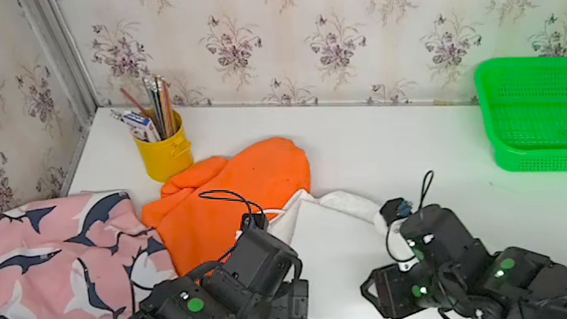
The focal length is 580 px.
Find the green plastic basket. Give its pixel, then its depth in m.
(542, 115), 1.227 m
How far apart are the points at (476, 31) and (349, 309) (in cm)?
60.6
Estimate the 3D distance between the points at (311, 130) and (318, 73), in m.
0.13
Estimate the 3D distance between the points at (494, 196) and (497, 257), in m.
0.49
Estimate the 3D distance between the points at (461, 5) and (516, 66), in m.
0.18
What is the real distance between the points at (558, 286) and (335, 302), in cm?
41.9
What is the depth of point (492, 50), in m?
1.19
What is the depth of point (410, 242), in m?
0.65
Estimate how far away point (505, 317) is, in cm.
59.1
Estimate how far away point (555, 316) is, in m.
0.55
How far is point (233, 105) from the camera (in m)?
1.25
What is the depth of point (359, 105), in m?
1.26
